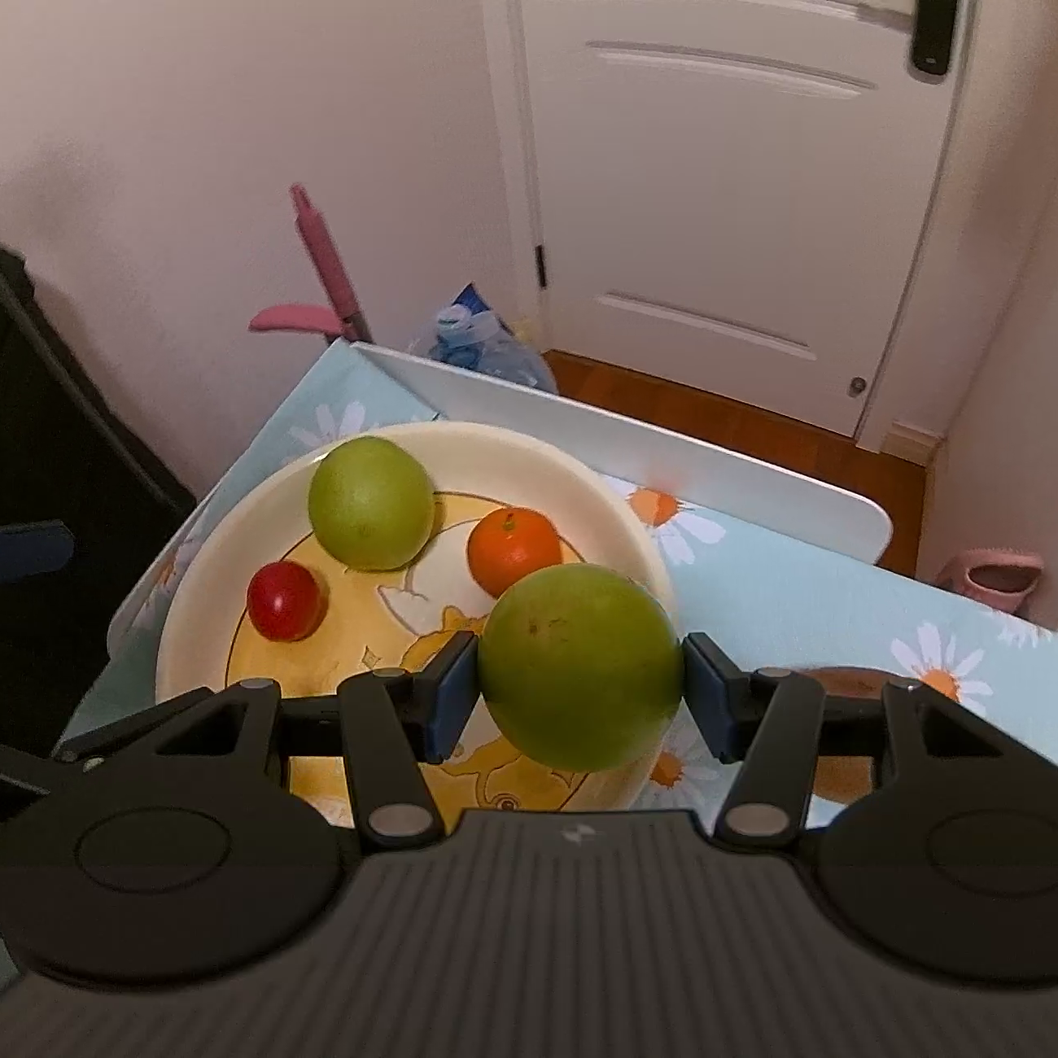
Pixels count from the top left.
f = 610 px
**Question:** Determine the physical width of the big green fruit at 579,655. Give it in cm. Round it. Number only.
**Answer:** 4

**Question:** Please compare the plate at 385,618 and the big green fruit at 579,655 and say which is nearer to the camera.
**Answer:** big green fruit

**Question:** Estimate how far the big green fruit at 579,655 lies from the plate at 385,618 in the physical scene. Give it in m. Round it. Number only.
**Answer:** 0.15

